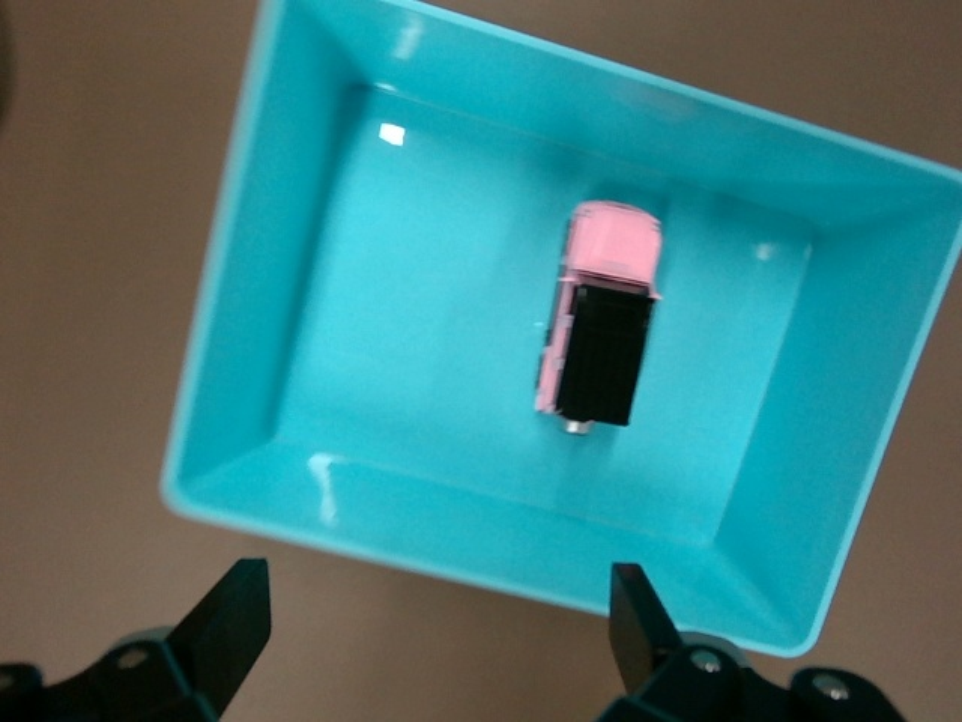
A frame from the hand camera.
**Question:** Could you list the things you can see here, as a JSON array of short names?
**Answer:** ["turquoise bin", "pink and black toy vehicle", "black gripper fingers", "brown surface"]

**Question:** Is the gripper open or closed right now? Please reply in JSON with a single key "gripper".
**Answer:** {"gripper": "open"}

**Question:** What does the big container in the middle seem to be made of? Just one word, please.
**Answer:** Plastic

**Question:** Does the turquoise bin at (226, 316) appear on the left or right relative to the tool tip? Format: JSON
**Answer:** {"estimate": "left"}

